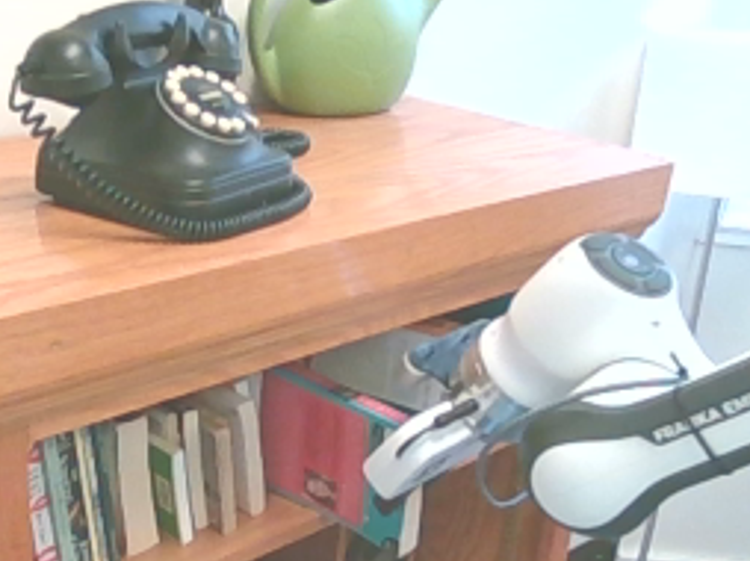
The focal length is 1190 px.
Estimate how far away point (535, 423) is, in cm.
80.3
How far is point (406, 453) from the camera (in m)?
0.91
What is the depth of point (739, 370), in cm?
70.1
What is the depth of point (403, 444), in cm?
90.3
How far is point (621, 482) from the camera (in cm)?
76.3
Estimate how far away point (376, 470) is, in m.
0.94
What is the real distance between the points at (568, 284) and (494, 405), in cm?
11.9
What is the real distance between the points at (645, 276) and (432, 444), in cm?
19.6
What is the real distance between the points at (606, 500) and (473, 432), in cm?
17.4
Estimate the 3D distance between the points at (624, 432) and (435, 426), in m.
0.17
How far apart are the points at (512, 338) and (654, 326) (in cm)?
10.0
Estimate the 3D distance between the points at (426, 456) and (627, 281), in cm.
19.6
